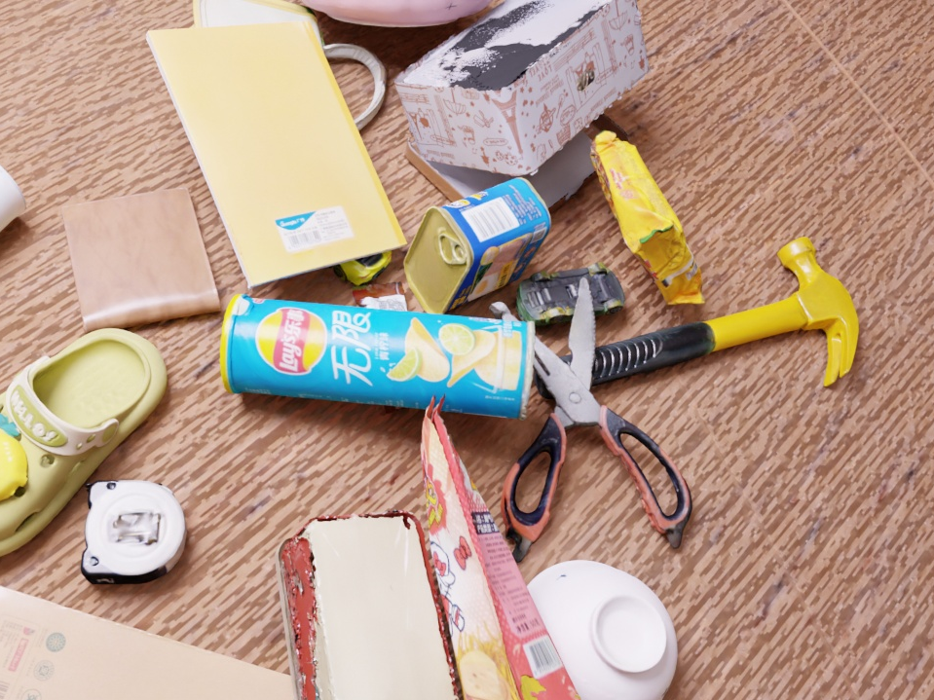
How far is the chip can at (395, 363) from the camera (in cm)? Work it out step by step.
Edge pixels: (220, 341), (532, 371)
Actual span parallel to the image plane ≈ 21.9 cm
Span in the image = sqrt((532 - 220)^2 + (371 - 341)^2) = 313 px
Focal length ≈ 890 px
Distance from the camera = focal length * actual span / span in the image = 890 * 21.9 / 313 = 62.3 cm
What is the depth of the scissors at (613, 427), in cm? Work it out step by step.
Edge pixels: (586, 279), (516, 559)
Actual span parallel to the image plane ≈ 21.4 cm
Span in the image = sqrt((586 - 516)^2 + (559 - 279)^2) = 289 px
Distance from the camera = focal length * actual span / span in the image = 890 * 21.4 / 289 = 65.9 cm
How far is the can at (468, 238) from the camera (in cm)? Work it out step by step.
Edge pixels: (405, 275), (549, 211)
Actual span parallel to the image plane ≈ 12.1 cm
Span in the image = sqrt((549 - 405)^2 + (275 - 211)^2) = 158 px
Distance from the camera = focal length * actual span / span in the image = 890 * 12.1 / 158 = 68.2 cm
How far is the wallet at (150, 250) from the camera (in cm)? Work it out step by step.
Edge pixels: (73, 271), (205, 248)
Actual span parallel to the image plane ≈ 10.3 cm
Span in the image = sqrt((205 - 73)^2 + (271 - 248)^2) = 134 px
Distance from the camera = focal length * actual span / span in the image = 890 * 10.3 / 134 = 68.4 cm
